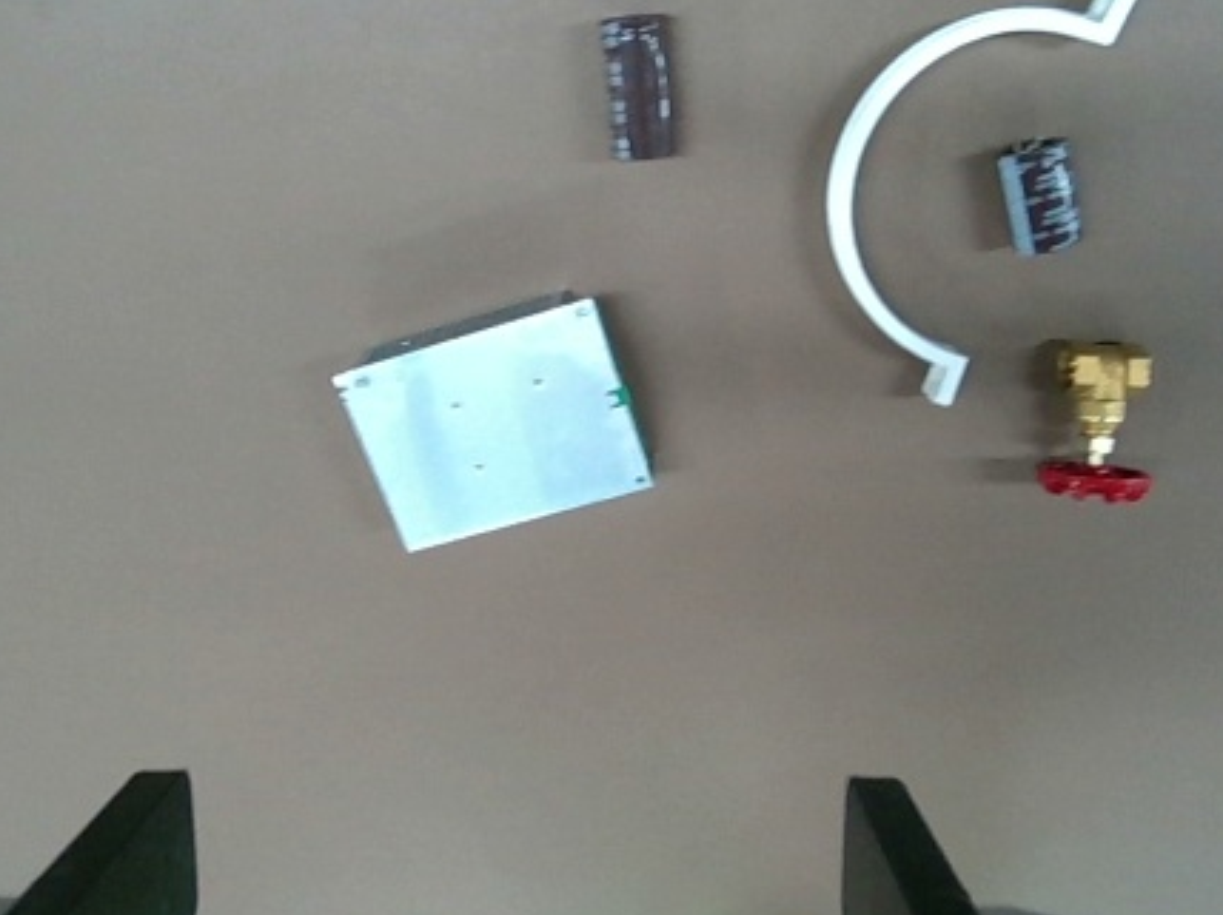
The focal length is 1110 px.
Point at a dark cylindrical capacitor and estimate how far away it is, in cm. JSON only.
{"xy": [640, 44], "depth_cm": 48.3}
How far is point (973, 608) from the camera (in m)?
0.59
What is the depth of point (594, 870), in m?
0.67
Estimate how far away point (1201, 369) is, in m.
0.54
